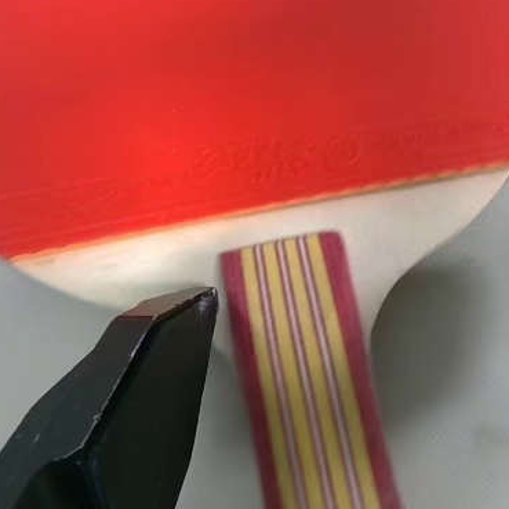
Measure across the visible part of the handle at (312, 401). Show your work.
Physical size: about 2.5 cm
Opposite edges: (251, 415), (372, 389)
Size in pixels = sqrt((372 - 251)^2 + (415 - 389)^2) = 124 px
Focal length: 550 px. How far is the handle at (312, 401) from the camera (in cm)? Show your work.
Distance from the camera = focal length * physical size / size in pixels = 550 * 2.5 / 124 = 11.1 cm
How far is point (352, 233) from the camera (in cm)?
10.5
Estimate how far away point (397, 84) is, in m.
0.11
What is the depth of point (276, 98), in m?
0.11
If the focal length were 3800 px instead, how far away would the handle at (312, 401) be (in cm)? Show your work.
Distance from the camera = focal length * physical size / size in pixels = 3800 * 2.5 / 124 = 76.6 cm
